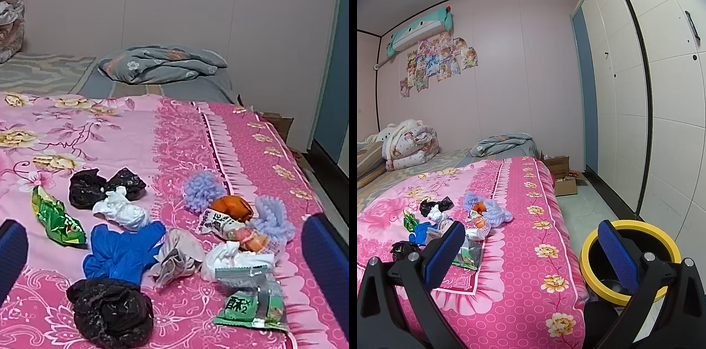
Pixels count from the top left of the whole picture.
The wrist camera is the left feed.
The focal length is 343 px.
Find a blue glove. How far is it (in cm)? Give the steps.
Position in the image: (120, 250)
Endpoints: (90, 243), (157, 255)
Apparent size = sqrt((157 - 90)^2 + (255 - 243)^2) = 68 px
True size ≈ 7.9 cm
Distance from the camera = focal length * true size / apparent size = 343 * 7.9 / 68 = 39.8 cm
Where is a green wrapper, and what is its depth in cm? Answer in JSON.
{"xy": [58, 220], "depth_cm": 39.9}
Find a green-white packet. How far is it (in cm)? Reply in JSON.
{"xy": [253, 309], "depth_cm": 29.2}
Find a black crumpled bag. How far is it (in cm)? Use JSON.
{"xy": [111, 311], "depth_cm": 25.4}
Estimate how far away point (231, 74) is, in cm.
192.6
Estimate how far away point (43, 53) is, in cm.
193.6
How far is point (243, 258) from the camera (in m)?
0.363
